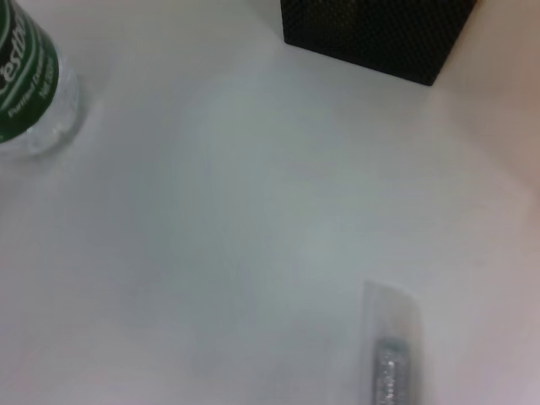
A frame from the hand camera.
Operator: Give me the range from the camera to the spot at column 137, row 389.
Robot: Estimated at 8.3 in.
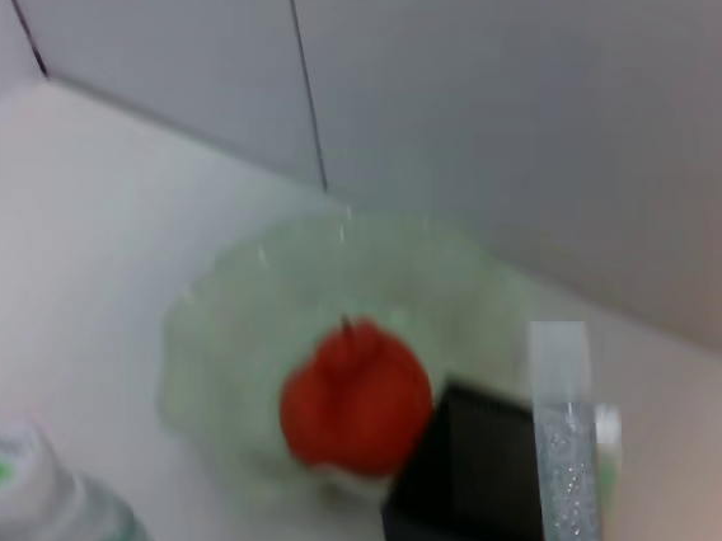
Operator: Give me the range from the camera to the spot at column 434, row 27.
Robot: Estimated at 18.4 in.
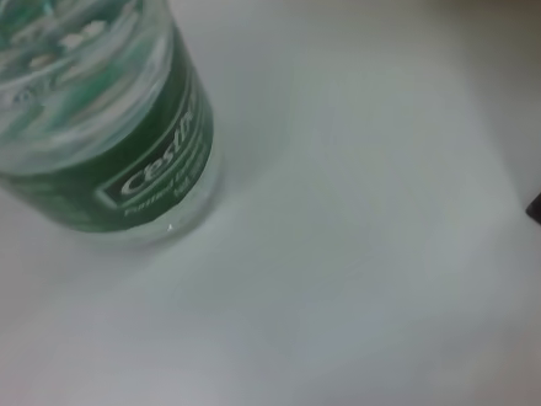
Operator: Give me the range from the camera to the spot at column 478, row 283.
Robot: Estimated at 8.8 in.
